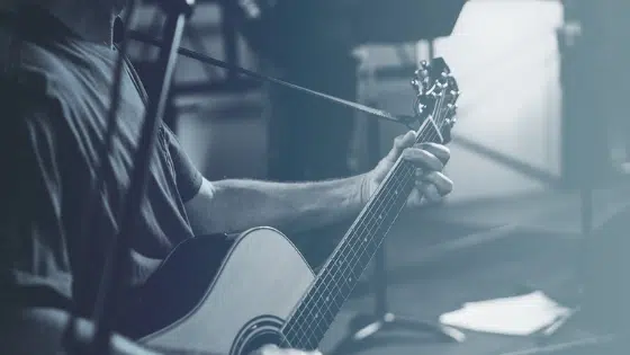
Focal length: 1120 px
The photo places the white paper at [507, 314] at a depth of 2.50 metres.
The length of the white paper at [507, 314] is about 0.29 metres.
